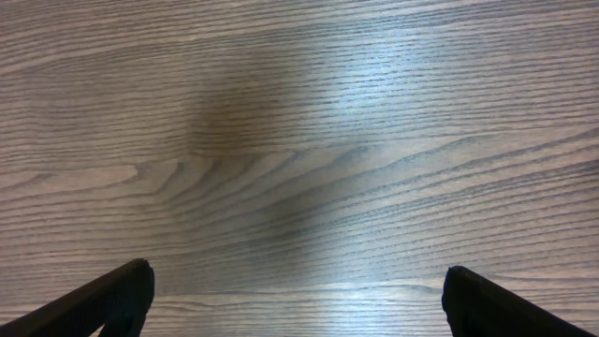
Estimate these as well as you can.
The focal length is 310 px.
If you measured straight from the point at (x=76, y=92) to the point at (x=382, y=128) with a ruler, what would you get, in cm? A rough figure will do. 24
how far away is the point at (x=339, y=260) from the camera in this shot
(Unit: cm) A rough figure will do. 26
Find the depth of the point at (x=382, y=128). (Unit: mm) 232
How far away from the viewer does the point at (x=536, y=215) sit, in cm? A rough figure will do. 24
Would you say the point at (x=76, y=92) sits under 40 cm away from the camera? yes
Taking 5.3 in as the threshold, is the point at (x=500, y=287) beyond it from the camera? no
